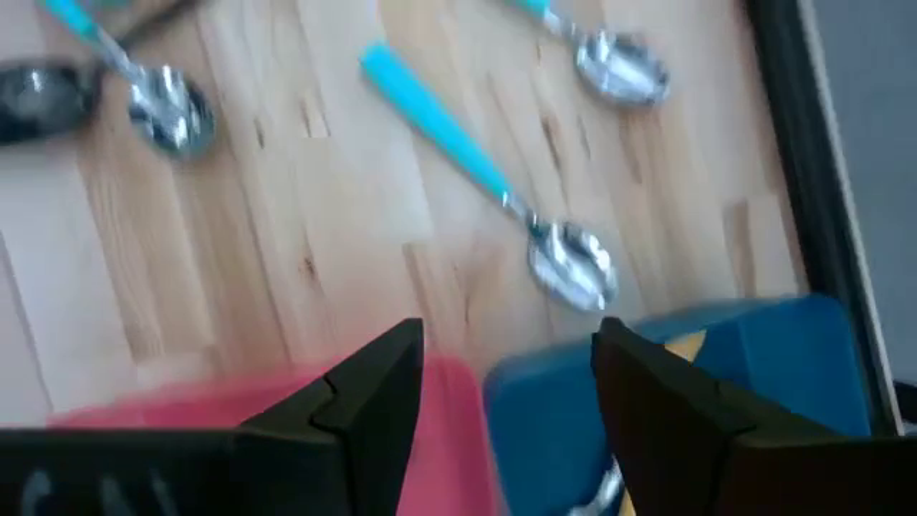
**Distance, please: fingertips to the dark spoon near <49, 88>.**
10.3 inches

**Distance, please: fingertips to the teal-handled spoon near <570, 265>.**
6.1 inches

